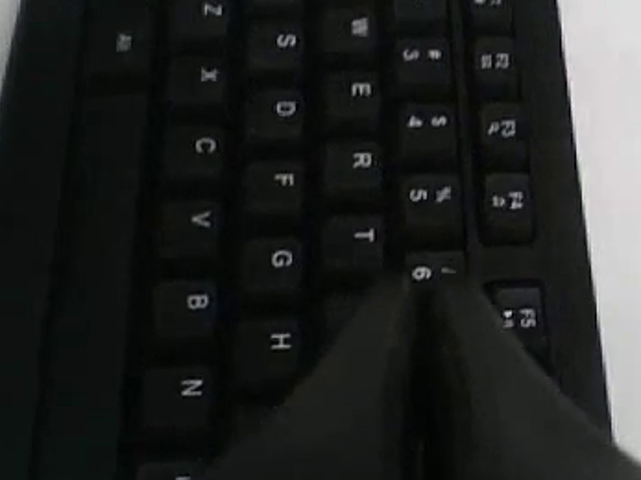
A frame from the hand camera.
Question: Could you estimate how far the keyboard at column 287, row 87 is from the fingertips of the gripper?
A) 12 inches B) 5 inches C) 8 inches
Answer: B)

